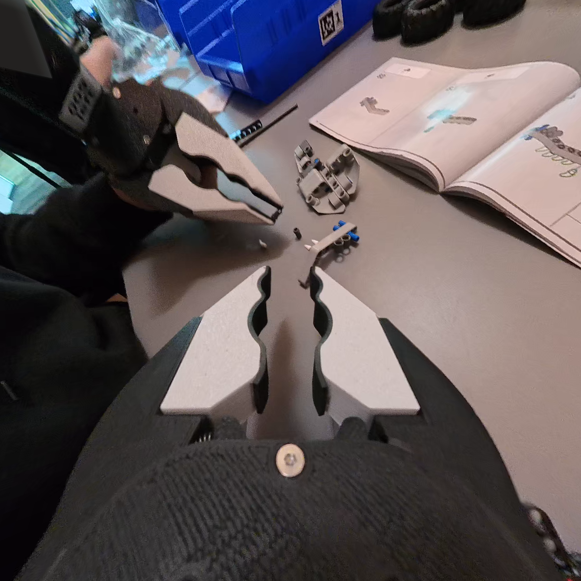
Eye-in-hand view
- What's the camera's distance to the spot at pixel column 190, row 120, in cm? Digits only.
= 18.9
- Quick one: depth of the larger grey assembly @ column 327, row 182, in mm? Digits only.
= 225
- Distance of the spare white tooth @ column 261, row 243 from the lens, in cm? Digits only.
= 23.1
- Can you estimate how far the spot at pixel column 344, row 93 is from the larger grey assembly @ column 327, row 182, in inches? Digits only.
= 6.3
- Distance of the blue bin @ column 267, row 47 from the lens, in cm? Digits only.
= 31.2
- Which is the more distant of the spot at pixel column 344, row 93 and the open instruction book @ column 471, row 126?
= spot at pixel column 344, row 93
